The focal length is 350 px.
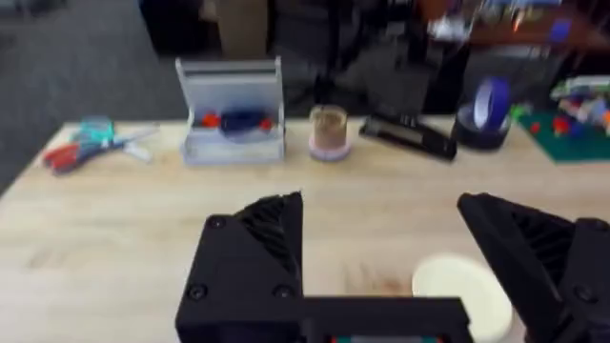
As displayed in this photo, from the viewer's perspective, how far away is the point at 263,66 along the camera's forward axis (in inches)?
24.55

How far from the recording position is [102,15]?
4.220 meters

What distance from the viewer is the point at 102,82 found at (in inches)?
112.97

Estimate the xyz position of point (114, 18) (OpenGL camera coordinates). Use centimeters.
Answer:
(-222.4, 185.7, -411.6)

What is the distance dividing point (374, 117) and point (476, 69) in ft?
8.335

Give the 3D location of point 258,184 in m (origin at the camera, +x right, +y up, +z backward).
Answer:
(-0.074, -0.016, -0.593)

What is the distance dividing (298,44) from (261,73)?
1489 millimetres

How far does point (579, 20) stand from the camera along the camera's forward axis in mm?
1488

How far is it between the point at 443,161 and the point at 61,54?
3883 mm

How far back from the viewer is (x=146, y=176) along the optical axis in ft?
2.006

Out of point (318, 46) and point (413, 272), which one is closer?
point (413, 272)

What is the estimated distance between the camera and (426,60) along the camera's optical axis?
9.662 feet

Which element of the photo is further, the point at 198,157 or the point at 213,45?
the point at 213,45

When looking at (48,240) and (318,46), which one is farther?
(318,46)

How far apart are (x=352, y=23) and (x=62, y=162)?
5.501 ft

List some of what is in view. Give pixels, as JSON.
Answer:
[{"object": "pale disc", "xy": [465, 292]}]

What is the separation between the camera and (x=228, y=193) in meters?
0.576

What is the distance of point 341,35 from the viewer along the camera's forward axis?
6.405 feet
